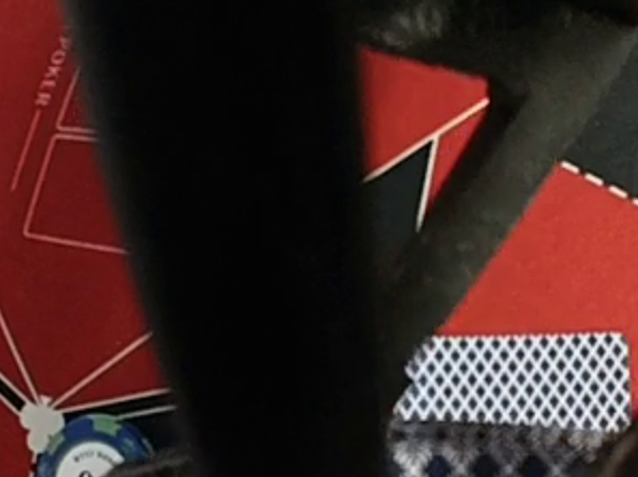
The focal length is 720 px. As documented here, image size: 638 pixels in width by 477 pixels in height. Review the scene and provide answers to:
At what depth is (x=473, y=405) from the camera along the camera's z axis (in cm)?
18.0

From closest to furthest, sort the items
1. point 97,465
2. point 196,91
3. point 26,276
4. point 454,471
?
point 196,91, point 454,471, point 97,465, point 26,276

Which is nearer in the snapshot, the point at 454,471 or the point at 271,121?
the point at 271,121

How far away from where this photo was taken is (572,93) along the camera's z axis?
10.5 centimetres

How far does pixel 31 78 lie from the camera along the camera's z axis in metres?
0.242

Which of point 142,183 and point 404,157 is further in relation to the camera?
point 404,157

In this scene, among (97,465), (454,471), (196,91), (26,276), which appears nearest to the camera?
(196,91)

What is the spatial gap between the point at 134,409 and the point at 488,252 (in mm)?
130

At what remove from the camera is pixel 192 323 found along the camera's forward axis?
2.9 centimetres

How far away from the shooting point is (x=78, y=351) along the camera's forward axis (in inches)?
8.23

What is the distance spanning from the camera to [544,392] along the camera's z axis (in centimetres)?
17.8

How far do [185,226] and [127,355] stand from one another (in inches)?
7.40

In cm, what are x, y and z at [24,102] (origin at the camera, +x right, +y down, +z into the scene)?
(-10.4, -4.9, 23.9)

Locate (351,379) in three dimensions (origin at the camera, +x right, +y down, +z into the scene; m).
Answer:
(0.001, 0.006, 0.030)

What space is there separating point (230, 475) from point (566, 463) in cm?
3.6

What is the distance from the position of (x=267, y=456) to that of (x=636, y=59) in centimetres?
20.3

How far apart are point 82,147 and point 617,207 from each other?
0.166 meters

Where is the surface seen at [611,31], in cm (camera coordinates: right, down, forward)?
(4.4, -3.3, 10.3)

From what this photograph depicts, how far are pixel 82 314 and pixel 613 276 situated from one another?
15.4 centimetres

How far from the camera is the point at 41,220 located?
0.224 metres

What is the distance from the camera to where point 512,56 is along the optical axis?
10.2 cm

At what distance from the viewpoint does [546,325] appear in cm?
18.3
